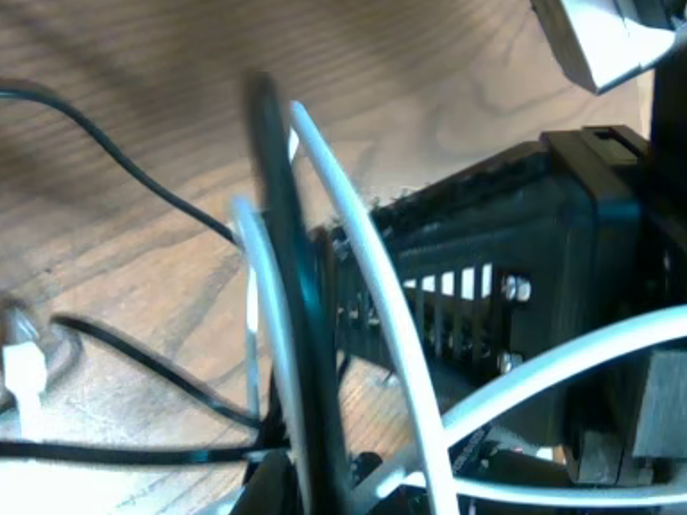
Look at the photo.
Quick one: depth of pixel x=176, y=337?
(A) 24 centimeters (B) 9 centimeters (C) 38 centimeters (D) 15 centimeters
(A) 24 centimeters
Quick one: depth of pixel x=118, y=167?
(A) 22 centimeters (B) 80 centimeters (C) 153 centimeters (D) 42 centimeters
(A) 22 centimeters
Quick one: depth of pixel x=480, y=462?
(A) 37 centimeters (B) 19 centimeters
(A) 37 centimeters
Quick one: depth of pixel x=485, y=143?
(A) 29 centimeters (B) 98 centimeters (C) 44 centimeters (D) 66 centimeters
(C) 44 centimeters
